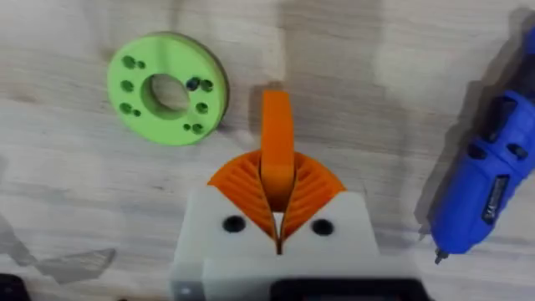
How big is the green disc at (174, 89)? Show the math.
Real span ≈ 9.0 cm
Edges: (108, 89), (227, 89)
Apparent span = 227 - 108 = 119 px
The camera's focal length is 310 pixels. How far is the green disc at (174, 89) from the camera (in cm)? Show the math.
Distance from the camera = focal length · real span / apparent span = 310 · 9.0 / 119 = 23.4 cm
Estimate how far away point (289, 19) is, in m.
0.22
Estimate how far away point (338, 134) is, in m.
0.27
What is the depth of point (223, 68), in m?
0.24
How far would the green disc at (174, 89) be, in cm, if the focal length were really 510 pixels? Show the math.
Distance from the camera = focal length · real span / apparent span = 510 · 9.0 / 119 = 38.6 cm
